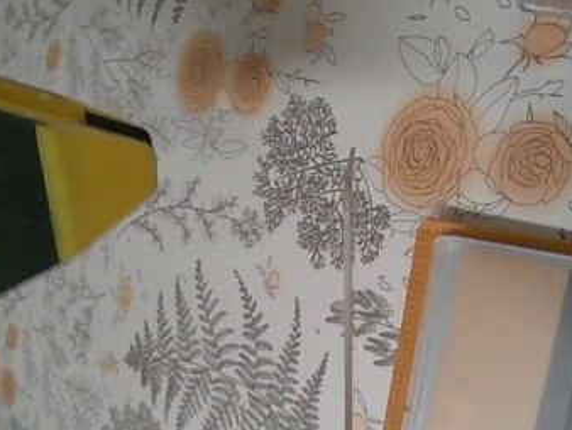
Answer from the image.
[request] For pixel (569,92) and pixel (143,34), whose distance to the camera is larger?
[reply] Pixel (143,34)
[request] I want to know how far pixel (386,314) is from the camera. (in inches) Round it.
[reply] 9 inches
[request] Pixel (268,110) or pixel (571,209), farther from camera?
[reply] Pixel (268,110)
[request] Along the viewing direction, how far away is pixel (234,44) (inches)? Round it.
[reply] 13 inches
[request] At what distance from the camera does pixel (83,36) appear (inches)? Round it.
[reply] 17 inches
